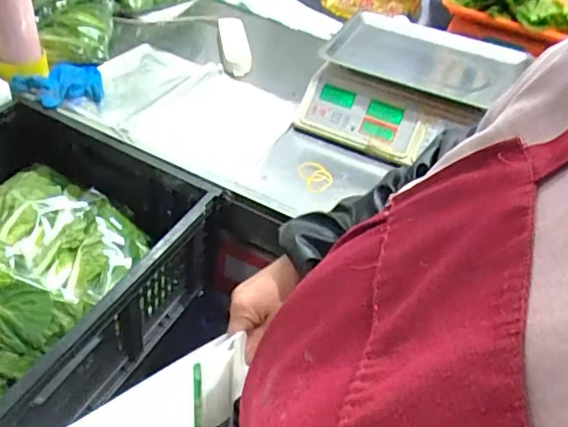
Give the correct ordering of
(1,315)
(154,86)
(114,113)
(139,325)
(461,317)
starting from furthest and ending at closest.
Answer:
(154,86) > (114,113) > (139,325) > (1,315) > (461,317)

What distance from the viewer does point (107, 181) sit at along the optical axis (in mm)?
853

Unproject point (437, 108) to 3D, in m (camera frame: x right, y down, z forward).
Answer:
(0.250, -0.170, 0.857)

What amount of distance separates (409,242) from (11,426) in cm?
47.3

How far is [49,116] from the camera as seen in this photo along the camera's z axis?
2.620 ft

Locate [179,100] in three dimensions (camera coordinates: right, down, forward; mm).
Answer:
(-182, -196, 896)

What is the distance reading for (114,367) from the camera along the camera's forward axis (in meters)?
0.70

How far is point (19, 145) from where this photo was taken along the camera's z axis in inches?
31.68

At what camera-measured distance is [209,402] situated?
1.414ft

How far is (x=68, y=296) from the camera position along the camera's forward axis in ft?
2.12

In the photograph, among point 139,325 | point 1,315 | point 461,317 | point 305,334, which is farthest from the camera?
point 139,325

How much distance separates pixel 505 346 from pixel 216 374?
28.5 centimetres

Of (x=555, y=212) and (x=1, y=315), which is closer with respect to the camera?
(x=555, y=212)

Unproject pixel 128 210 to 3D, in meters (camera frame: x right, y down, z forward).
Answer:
(-0.247, -0.004, 0.810)

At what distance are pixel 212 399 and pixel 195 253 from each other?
1.197ft

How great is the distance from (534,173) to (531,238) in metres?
0.04

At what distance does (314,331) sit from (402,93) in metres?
0.65

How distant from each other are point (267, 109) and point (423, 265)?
742 millimetres

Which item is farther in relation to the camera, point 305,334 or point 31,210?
point 31,210

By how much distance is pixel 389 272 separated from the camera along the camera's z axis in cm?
28.6

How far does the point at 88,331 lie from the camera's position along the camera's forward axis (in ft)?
1.86

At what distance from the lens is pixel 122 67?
947 mm

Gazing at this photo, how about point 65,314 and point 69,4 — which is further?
point 69,4
